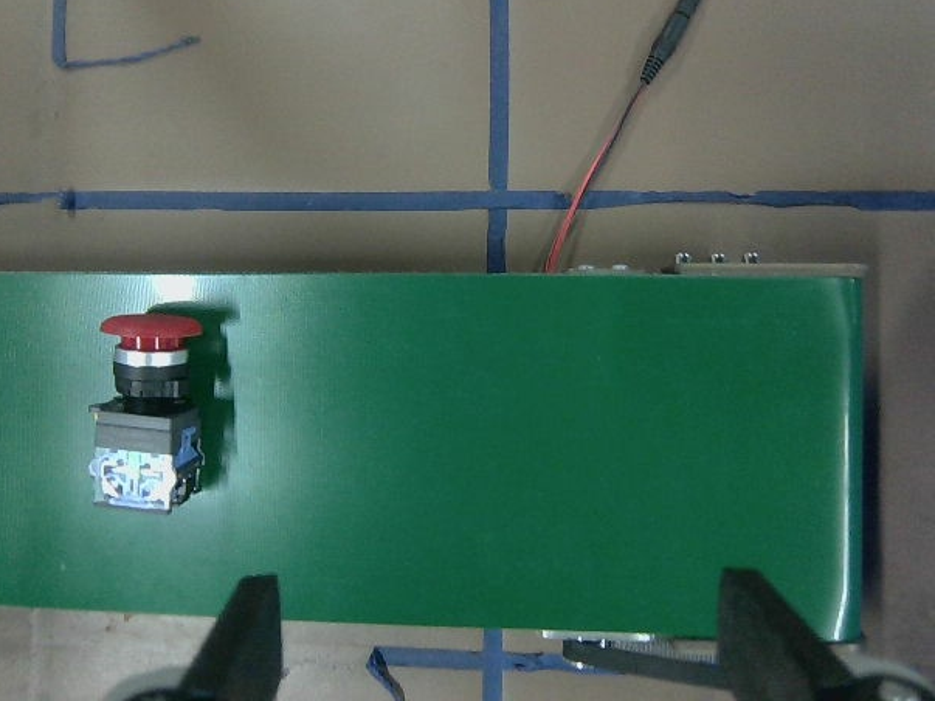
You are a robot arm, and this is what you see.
Prompt: In this image, how far are the gripper's fingertips from the red-capped button, in mm? Leave out the unit.
Response: 187

